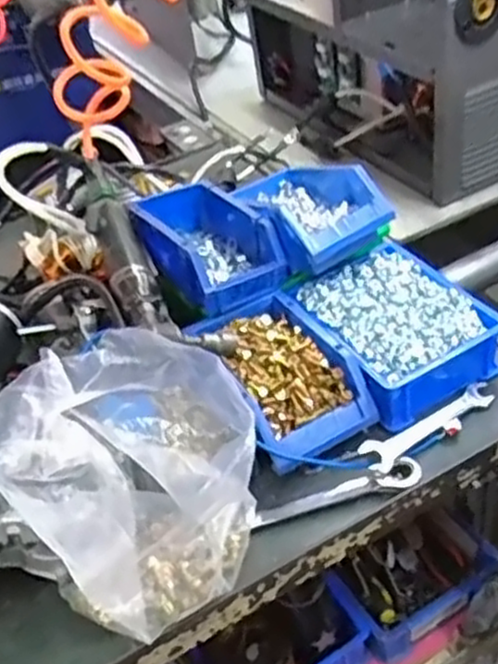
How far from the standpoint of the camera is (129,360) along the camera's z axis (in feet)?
1.746

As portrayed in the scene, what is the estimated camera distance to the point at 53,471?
1.791ft

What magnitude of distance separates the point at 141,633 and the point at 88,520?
96 mm

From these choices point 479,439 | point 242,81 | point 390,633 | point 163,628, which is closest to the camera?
point 163,628

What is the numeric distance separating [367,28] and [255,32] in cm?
33.5

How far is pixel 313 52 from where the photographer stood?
4.241 feet

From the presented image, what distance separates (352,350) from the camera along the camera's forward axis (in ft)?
2.275

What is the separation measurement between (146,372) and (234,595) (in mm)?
196

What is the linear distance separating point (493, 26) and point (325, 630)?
754 mm

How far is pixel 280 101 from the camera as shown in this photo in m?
1.376

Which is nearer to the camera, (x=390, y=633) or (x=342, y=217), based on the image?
(x=342, y=217)

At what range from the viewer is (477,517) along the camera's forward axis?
3.175ft

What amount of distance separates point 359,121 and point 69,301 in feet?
2.193

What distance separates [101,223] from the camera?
0.779m

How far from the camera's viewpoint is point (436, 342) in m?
0.688

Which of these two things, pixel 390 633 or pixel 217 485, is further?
pixel 390 633

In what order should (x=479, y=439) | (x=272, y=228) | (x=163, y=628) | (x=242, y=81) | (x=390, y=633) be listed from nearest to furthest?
(x=163, y=628) < (x=479, y=439) < (x=272, y=228) < (x=390, y=633) < (x=242, y=81)

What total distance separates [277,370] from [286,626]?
1.170ft

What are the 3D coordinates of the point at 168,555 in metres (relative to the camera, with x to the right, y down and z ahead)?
(-0.068, 0.189, 0.607)

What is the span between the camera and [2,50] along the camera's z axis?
61.96 inches

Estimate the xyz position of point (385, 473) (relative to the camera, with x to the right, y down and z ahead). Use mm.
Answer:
(123, 128, 640)

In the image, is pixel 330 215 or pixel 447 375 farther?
pixel 330 215

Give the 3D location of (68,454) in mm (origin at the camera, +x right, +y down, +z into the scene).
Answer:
(-137, 95, 567)
